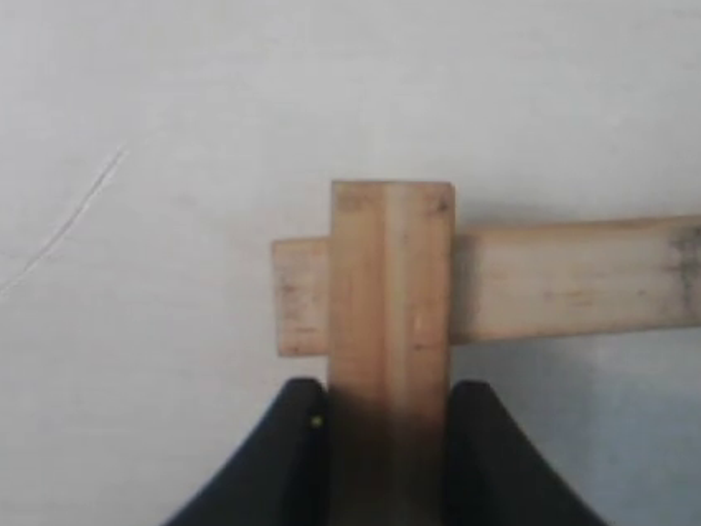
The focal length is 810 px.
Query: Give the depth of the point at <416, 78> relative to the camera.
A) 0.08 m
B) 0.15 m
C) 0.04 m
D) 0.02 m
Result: B
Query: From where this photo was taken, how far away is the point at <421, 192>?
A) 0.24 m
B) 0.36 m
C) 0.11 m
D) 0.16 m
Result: C
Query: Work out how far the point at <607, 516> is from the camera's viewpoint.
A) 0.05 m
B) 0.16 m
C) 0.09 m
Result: B
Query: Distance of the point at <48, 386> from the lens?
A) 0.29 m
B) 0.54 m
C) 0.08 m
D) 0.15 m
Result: D
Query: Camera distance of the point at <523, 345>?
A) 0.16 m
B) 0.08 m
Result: A
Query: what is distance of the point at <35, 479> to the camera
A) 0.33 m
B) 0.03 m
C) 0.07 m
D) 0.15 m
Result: D
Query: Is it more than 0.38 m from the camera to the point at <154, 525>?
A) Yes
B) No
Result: B
